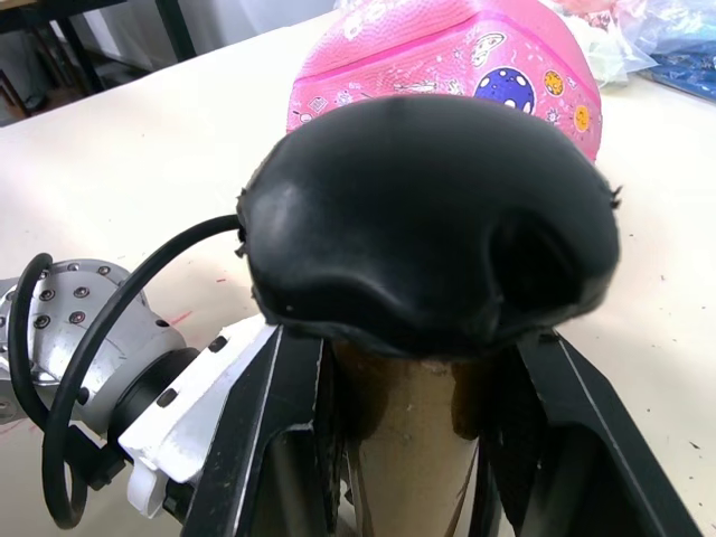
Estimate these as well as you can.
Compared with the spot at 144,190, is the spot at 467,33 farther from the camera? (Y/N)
N

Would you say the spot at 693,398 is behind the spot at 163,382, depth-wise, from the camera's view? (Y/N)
Y

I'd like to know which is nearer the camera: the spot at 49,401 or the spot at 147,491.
The spot at 147,491

